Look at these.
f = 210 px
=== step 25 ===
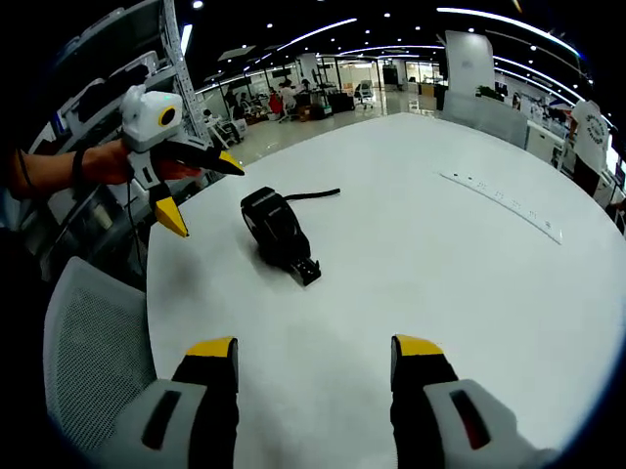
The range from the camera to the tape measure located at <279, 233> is 21.4 centimeters.
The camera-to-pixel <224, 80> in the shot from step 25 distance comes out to 418.8 centimeters.
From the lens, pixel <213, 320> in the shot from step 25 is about 21.0 centimeters away.
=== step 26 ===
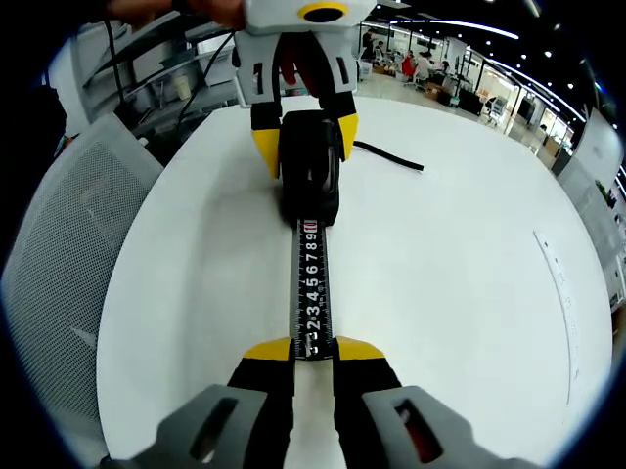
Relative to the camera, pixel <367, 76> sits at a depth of 328.1 centimeters.
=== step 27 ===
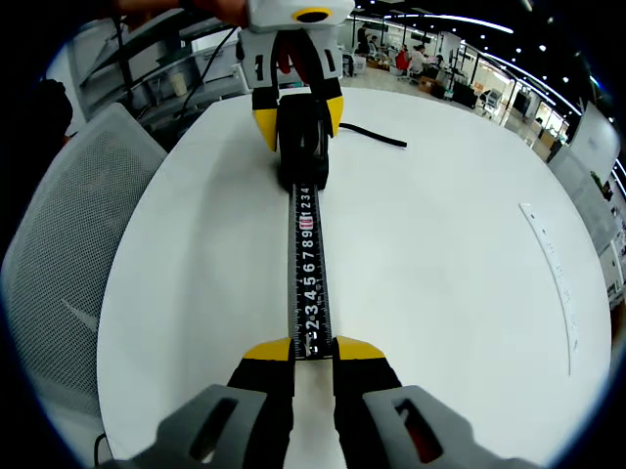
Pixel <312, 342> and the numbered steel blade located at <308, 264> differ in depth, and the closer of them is pixel <312, 342>.
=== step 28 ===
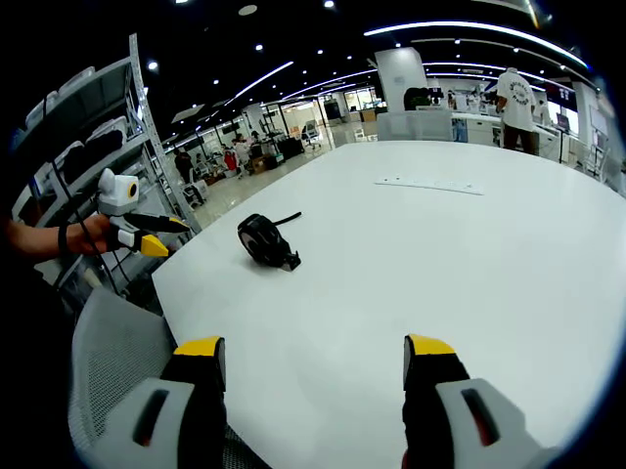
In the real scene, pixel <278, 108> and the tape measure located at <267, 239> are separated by 642.2 centimeters, point to point.
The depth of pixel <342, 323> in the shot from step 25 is 18.7 centimeters.
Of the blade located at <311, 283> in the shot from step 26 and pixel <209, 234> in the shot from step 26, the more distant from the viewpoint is pixel <209, 234> in the shot from step 26.
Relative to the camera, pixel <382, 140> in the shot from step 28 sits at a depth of 105.3 centimeters.
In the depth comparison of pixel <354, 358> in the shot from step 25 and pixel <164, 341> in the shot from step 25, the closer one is pixel <354, 358> in the shot from step 25.
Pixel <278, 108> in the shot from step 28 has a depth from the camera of 523.5 centimeters.
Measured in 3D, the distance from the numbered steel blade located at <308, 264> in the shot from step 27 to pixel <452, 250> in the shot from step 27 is 13.5 centimeters.
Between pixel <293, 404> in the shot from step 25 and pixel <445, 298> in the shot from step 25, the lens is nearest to pixel <293, 404> in the shot from step 25.
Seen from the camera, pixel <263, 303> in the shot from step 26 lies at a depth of 14.3 centimeters.
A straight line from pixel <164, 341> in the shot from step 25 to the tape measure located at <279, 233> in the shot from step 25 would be 21.2 centimeters long.
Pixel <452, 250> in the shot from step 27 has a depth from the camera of 16.5 centimeters.
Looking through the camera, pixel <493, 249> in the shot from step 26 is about 16.8 centimeters away.
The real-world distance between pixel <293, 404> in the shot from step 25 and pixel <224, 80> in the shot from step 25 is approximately 683.8 centimeters.
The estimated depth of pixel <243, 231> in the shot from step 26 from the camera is 18.1 centimeters.
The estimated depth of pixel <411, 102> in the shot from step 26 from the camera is 260.2 centimeters.
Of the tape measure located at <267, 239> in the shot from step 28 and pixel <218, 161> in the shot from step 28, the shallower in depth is the tape measure located at <267, 239> in the shot from step 28.
